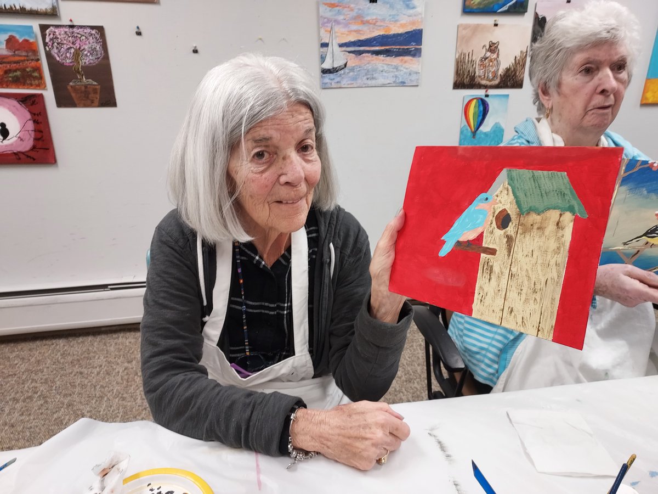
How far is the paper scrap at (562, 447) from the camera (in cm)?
68.2
